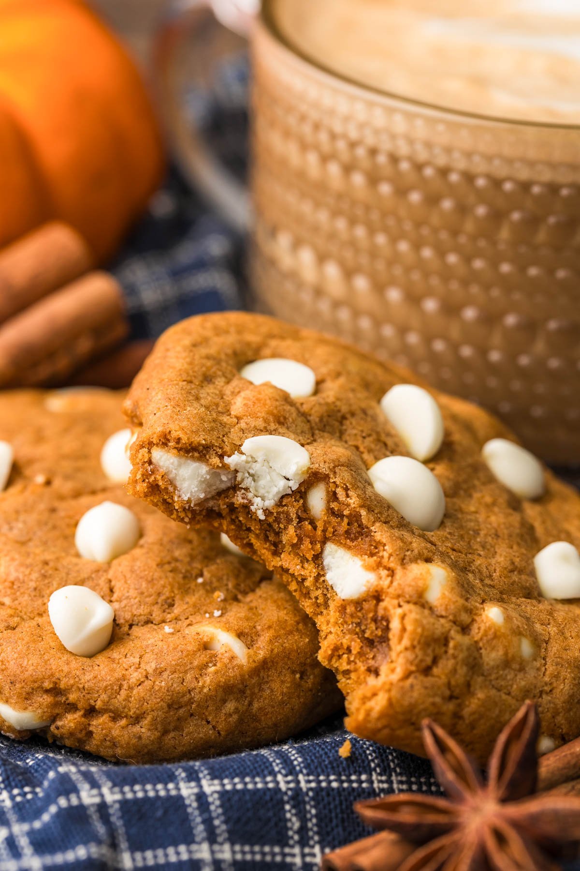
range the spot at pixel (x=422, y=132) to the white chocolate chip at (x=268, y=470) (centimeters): 6.8
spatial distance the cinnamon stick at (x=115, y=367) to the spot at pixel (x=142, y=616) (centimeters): 7.2
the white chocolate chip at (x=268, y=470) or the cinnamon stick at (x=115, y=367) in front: white chocolate chip
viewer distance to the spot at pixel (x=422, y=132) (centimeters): 21.8
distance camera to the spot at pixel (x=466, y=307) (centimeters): 23.0
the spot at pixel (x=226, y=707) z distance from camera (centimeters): 18.6
